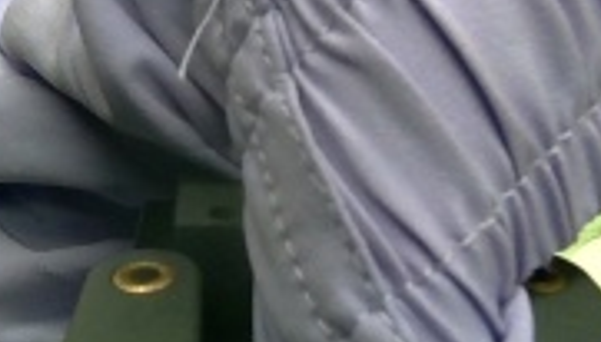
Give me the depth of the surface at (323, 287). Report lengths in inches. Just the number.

2.6

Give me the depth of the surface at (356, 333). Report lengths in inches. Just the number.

2.6

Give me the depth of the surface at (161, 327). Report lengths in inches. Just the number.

2.6

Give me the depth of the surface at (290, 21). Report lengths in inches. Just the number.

2.7

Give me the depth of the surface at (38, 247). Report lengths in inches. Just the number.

4.5

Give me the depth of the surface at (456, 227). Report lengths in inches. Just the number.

2.7

